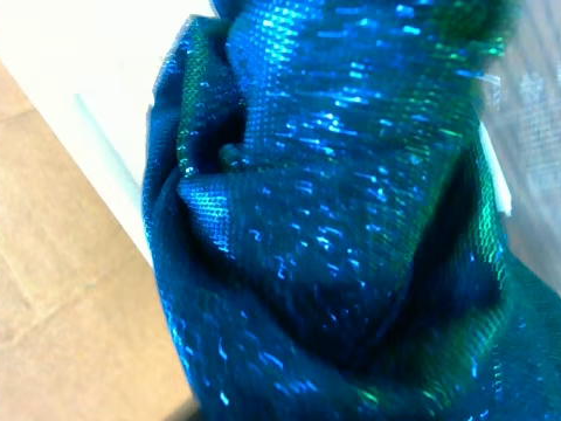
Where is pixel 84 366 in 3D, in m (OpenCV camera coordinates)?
(-0.154, 0.123, 0.306)

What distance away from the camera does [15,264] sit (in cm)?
28.8

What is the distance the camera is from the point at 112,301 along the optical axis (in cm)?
33.1

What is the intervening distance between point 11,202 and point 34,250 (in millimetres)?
39

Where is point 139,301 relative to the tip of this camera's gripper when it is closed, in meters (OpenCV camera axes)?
(-0.131, 0.048, 0.254)

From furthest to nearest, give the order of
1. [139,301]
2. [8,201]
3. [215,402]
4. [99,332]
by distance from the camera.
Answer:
1. [139,301]
2. [99,332]
3. [8,201]
4. [215,402]

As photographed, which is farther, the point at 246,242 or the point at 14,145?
the point at 14,145

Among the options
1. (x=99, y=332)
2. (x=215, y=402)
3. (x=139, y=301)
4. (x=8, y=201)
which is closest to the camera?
(x=215, y=402)

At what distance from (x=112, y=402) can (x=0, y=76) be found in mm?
273

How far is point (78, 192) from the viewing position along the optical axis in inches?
13.02

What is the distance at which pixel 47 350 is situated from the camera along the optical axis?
11.45 inches

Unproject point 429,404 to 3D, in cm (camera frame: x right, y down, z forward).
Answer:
(2.4, 3.1, 5.9)

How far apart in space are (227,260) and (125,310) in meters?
0.304

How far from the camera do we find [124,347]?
331 mm

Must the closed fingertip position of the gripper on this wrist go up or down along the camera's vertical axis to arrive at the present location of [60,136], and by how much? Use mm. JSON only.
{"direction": "up", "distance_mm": 96}

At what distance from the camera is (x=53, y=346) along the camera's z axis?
294 millimetres

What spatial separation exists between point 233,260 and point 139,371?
31.5 centimetres

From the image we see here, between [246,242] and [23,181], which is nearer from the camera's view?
[246,242]

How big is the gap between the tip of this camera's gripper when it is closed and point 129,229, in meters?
0.294

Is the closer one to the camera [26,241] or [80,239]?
[26,241]

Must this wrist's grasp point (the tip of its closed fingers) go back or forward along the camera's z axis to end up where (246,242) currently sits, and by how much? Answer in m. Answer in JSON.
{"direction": "back", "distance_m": 0.024}

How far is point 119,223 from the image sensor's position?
0.350m

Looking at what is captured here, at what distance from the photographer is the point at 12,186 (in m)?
0.298

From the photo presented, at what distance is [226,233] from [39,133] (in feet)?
1.035

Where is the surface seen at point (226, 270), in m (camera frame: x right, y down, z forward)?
(-0.010, 0.011, 0.071)

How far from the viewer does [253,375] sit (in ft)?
0.194
